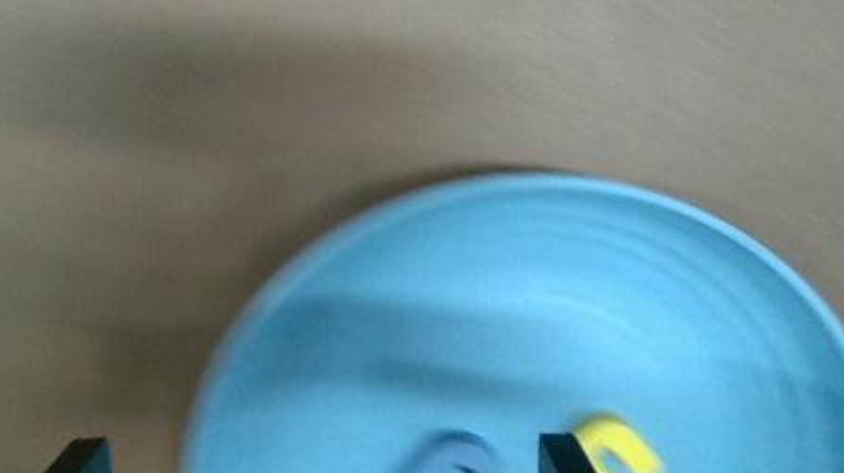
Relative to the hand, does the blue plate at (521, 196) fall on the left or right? Right
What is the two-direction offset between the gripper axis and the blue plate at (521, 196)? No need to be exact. 5cm to the right / 5cm up
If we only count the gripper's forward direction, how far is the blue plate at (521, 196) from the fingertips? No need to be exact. 4cm
